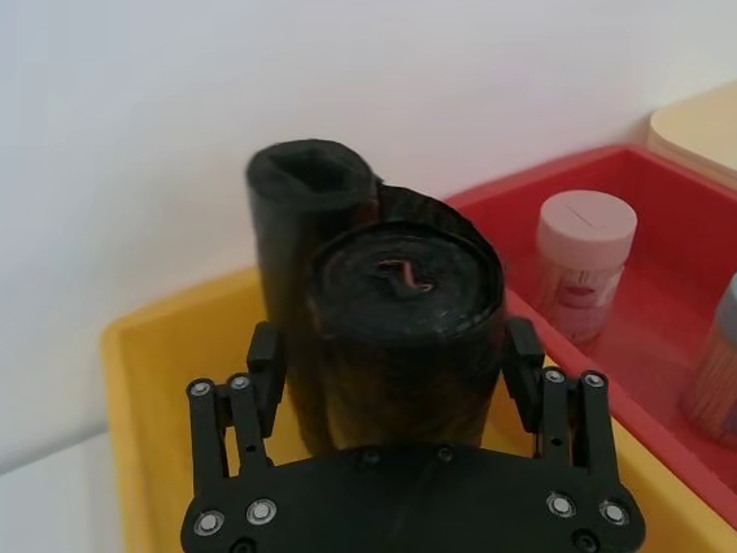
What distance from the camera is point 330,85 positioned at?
0.258 m

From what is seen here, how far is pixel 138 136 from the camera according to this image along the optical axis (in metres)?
0.221

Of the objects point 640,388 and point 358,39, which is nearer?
point 358,39

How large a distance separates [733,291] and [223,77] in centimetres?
24.8

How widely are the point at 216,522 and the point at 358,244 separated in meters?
0.074

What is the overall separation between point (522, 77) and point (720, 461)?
0.804 feet

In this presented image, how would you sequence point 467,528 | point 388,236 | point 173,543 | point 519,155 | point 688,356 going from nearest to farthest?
point 467,528
point 388,236
point 173,543
point 688,356
point 519,155

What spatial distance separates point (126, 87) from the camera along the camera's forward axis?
211 millimetres

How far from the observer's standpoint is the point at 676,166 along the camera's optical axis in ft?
1.128

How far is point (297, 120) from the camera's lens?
25.7 centimetres

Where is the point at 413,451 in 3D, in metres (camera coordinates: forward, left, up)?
(0.119, -0.011, -0.041)

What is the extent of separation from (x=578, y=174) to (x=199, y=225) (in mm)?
261

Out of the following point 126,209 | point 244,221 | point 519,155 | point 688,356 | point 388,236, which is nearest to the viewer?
point 388,236

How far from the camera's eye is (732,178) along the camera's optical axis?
0.317 m

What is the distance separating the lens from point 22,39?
18.7 centimetres

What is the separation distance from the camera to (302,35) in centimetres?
24.0

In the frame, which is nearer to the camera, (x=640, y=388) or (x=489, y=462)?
(x=489, y=462)

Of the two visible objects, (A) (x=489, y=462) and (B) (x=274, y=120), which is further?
(B) (x=274, y=120)

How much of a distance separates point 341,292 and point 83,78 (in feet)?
0.506

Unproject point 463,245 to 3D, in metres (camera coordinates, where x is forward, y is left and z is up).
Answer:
(0.131, -0.025, 0.008)

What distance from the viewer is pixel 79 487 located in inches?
10.58

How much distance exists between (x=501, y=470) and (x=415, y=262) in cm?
5.3

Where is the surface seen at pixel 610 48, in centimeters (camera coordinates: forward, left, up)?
(35.4, -16.9, 15.9)
